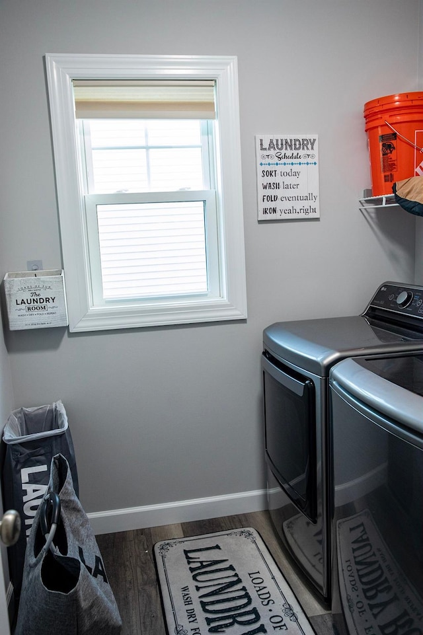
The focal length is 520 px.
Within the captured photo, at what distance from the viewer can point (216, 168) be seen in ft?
7.67

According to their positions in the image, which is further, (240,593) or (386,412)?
(240,593)

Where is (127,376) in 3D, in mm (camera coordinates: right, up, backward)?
(-378, -267, -2330)

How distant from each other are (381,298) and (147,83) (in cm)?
137

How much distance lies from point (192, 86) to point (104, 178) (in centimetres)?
55

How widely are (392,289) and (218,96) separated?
112 cm

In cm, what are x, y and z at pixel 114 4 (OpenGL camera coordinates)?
(-39, 127, -211)

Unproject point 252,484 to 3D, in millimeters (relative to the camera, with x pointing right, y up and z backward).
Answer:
(197, -806, -2514)

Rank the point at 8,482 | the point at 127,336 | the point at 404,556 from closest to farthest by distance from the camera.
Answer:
the point at 404,556 < the point at 8,482 < the point at 127,336

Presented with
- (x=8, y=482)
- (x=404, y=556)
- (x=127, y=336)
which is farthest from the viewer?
(x=127, y=336)

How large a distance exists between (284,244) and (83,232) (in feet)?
2.95

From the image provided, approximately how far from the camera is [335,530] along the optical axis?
1.68m

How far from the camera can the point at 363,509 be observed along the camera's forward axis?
4.75 ft

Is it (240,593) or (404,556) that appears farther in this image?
(240,593)

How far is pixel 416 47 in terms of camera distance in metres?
2.37

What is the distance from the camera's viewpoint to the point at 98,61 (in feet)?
6.93

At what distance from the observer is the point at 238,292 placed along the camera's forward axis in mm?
2357

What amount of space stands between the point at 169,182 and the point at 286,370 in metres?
1.01

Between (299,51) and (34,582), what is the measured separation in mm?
2255

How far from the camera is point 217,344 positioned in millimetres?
2393

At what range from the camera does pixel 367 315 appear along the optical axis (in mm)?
2344

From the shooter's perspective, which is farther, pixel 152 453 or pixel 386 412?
pixel 152 453

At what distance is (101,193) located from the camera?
230 centimetres
